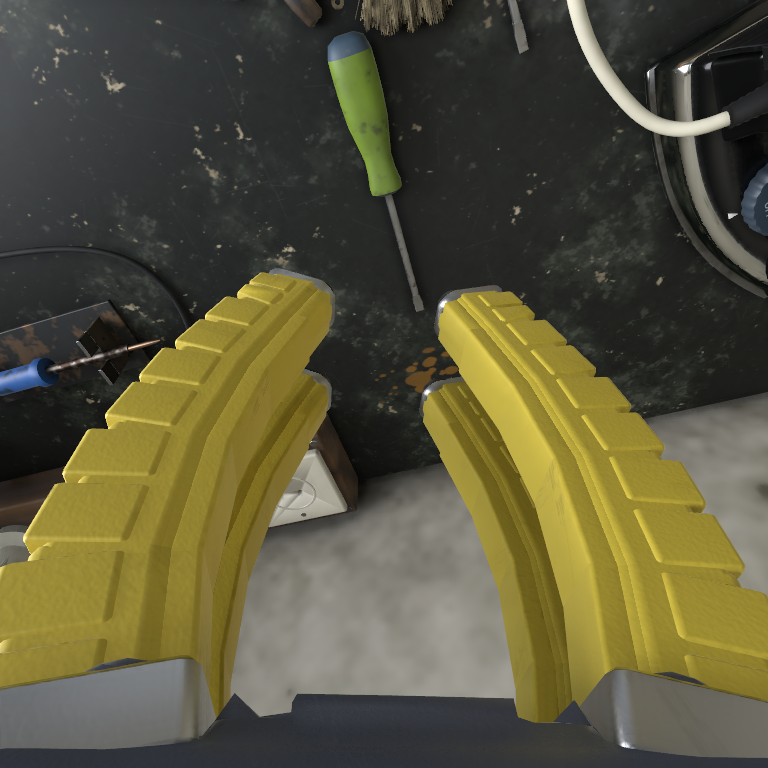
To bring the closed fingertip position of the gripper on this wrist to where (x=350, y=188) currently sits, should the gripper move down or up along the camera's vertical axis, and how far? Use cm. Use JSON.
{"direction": "up", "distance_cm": 13.1}

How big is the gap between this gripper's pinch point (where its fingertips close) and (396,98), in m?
0.254

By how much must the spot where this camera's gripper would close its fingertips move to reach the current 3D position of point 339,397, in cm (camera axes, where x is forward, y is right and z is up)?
(33.2, -4.1, -2.0)

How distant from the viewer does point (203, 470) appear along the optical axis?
0.079 m

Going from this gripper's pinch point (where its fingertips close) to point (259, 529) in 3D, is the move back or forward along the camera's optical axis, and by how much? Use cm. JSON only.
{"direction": "back", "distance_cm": 3.3}

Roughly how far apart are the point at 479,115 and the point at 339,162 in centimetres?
9.8

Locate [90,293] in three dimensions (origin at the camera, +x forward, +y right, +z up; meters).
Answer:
(0.408, -0.234, 0.072)

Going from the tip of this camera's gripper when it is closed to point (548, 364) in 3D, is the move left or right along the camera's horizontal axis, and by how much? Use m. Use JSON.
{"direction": "right", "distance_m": 0.036}

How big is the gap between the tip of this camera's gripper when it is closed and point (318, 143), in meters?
0.255

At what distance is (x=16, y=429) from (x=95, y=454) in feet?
1.706

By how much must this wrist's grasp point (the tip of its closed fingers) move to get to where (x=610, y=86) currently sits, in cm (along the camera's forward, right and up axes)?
(11.4, 11.6, 14.4)

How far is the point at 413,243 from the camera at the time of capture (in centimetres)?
38.9

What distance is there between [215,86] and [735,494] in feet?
1.630

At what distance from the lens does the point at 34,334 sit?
16.72 inches

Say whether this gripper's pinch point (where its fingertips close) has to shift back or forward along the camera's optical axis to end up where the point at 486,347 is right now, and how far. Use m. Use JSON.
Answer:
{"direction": "back", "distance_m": 0.031}

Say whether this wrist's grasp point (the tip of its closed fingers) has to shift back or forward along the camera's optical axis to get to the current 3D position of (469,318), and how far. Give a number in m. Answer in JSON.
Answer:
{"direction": "back", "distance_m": 0.021}

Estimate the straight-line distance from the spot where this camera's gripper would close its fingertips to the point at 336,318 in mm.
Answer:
287

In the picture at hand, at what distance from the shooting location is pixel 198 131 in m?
0.338

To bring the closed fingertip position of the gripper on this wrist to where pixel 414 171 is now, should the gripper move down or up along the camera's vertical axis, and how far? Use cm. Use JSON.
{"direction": "up", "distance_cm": 14.1}

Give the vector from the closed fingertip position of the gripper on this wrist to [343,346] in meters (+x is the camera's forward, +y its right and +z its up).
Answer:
(0.298, -0.034, 0.025)
